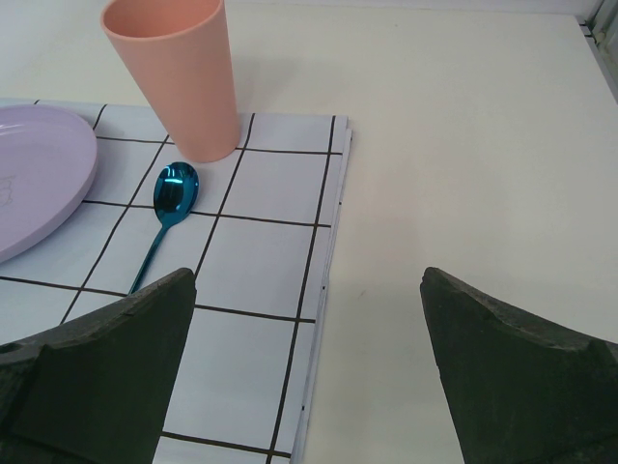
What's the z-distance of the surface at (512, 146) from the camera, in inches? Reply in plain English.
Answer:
Along the camera's viewing axis, the surface at (512, 146) is 14.1 inches out.
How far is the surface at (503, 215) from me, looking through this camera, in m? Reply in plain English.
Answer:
The z-distance from the camera to the surface at (503, 215) is 0.311 metres.
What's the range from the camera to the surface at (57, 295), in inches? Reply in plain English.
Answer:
The range from the camera to the surface at (57, 295) is 11.0 inches.
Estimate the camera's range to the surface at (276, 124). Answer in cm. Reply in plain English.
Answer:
The distance from the camera to the surface at (276, 124) is 38.5 centimetres.
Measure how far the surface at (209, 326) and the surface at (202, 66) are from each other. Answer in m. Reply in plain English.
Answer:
In the real scene, the surface at (209, 326) and the surface at (202, 66) are separated by 0.185 metres, point to point.
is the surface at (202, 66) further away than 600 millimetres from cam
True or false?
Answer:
False.
